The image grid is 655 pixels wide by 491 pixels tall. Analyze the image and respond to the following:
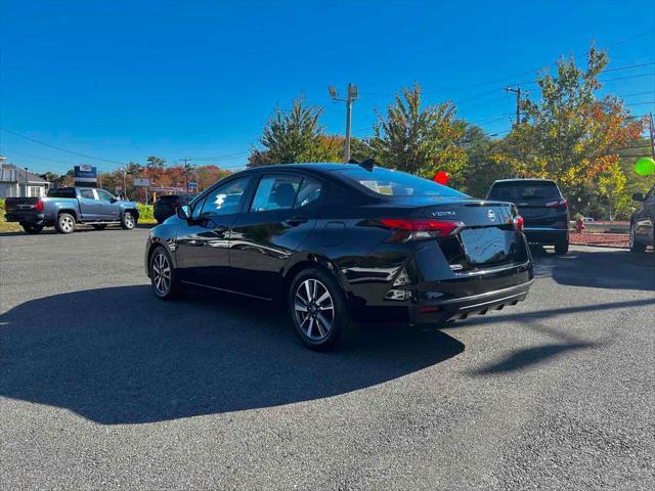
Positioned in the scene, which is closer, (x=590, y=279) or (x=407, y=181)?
(x=407, y=181)

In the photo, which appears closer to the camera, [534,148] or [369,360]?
[369,360]

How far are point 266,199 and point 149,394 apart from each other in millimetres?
2174

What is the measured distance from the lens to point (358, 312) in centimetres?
384

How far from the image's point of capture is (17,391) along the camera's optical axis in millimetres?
3398

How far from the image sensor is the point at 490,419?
9.82 feet

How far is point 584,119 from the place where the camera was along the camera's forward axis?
20281mm

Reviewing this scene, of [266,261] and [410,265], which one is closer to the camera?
[410,265]

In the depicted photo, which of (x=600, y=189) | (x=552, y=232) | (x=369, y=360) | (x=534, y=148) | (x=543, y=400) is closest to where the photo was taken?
(x=543, y=400)

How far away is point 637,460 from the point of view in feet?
8.28

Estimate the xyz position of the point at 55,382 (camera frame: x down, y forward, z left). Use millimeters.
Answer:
(986, 3555, 1961)

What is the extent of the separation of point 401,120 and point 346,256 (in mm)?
20888

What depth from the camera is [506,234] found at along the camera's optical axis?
423cm

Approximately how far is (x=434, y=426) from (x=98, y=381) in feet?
7.83

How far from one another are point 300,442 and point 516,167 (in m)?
22.2

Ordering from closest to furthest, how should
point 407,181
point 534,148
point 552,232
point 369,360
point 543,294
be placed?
point 369,360, point 407,181, point 543,294, point 552,232, point 534,148

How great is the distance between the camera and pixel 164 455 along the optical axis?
258 cm

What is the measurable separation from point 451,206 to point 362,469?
2123 millimetres

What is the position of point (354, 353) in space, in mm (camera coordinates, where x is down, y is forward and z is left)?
(917, 4184, -230)

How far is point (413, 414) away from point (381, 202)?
1.65 metres

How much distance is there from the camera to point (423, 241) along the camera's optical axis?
3633 millimetres

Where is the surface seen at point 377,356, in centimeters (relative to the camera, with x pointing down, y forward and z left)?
(93, 413, -42)

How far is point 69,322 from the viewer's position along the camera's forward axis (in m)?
5.16
